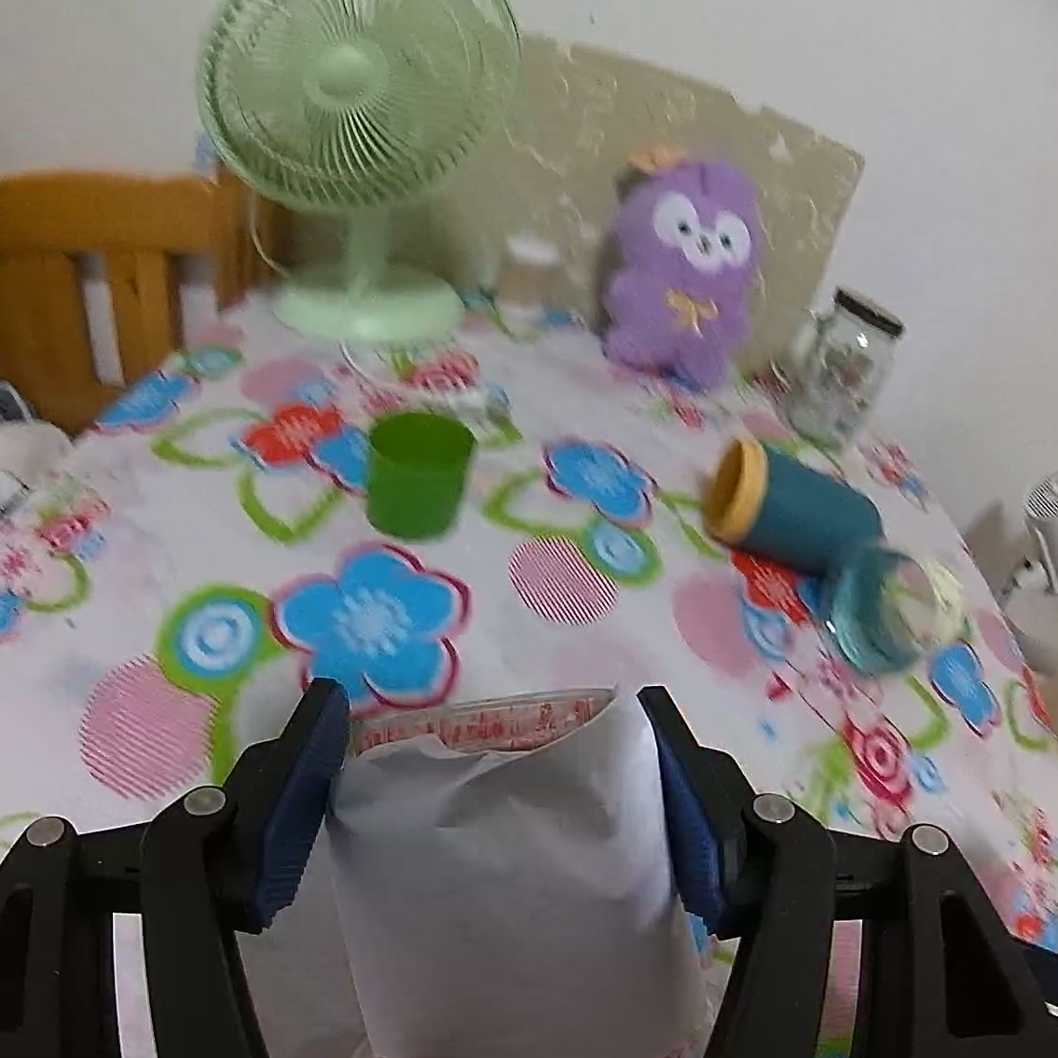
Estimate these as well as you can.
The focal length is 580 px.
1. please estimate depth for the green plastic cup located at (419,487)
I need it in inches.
Somewhere near 10.2 in.
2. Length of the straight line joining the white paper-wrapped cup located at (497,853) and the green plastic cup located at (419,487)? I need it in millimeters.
roughly 198 mm
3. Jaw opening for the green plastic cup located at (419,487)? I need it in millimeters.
Looks like 47 mm.
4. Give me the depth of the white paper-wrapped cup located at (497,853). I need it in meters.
It's roughly 0.077 m from the lens.
